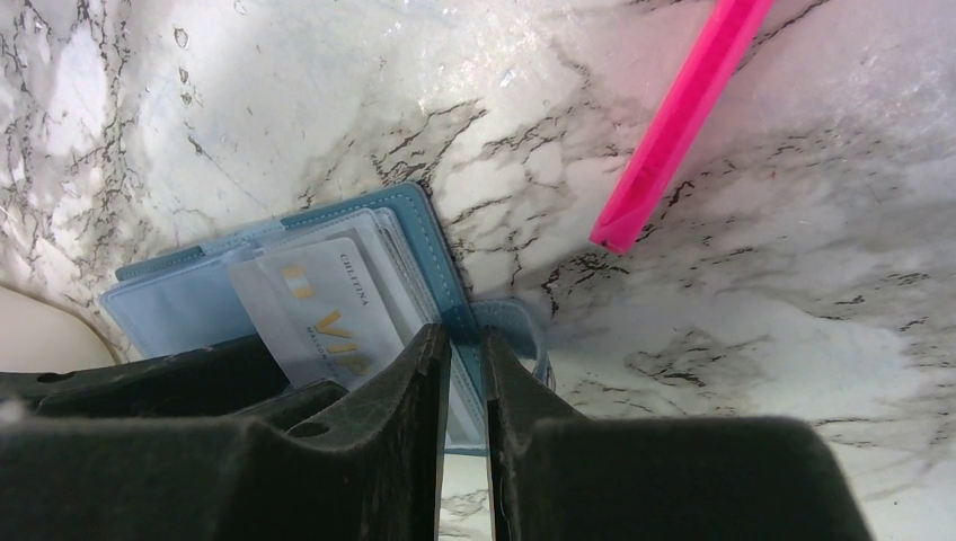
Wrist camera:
Query: Horizontal alignment with the pink plastic bar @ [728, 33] requires moving which way, left or right? Format: JSON
Result: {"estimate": "right"}
